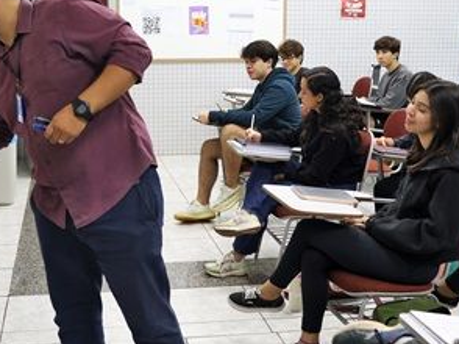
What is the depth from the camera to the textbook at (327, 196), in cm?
258.4
